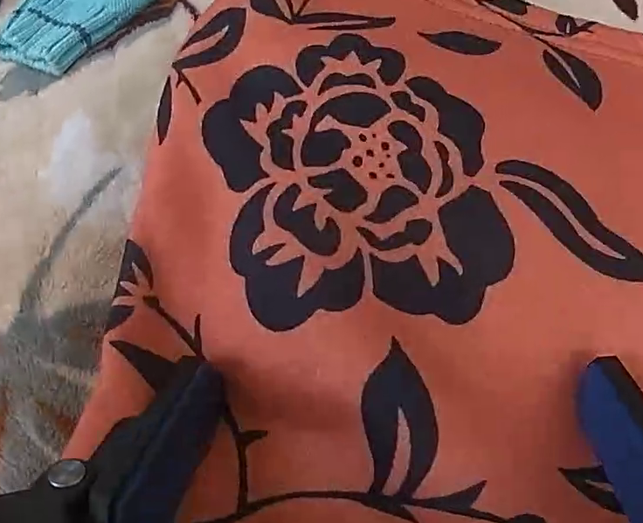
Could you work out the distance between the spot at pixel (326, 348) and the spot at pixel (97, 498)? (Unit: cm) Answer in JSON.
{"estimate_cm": 5.3}
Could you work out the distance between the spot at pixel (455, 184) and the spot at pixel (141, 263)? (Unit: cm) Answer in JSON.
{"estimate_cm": 7.5}
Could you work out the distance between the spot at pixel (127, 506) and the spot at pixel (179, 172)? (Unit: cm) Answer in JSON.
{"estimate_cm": 7.8}
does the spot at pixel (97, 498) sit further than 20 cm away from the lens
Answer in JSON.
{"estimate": false}
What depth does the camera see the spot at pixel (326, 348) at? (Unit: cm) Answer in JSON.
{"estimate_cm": 10.5}
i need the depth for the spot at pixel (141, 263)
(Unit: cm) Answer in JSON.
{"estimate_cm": 12.2}
